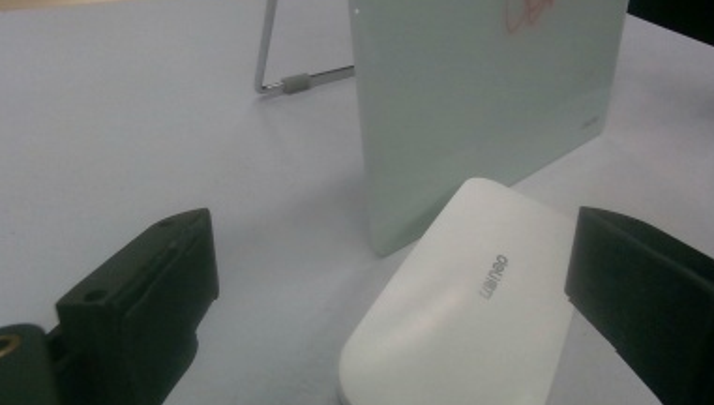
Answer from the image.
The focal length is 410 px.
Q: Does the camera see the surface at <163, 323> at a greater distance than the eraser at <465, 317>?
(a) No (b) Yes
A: a
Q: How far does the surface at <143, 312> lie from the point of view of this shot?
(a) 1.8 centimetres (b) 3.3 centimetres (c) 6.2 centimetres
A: c
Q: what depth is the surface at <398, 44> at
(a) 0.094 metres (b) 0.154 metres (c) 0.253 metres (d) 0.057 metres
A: b
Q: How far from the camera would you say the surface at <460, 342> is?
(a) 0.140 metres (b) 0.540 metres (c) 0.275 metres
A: a
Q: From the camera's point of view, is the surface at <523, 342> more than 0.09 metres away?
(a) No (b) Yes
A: b
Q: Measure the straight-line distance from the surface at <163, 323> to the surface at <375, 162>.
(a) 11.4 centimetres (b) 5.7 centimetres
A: a
